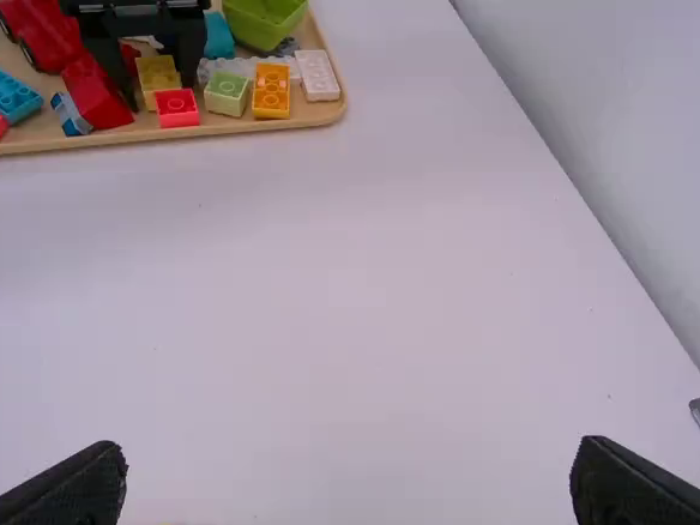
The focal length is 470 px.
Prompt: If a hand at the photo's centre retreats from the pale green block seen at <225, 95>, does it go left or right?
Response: right

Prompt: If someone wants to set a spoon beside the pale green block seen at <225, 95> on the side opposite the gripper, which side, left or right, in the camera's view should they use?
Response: left

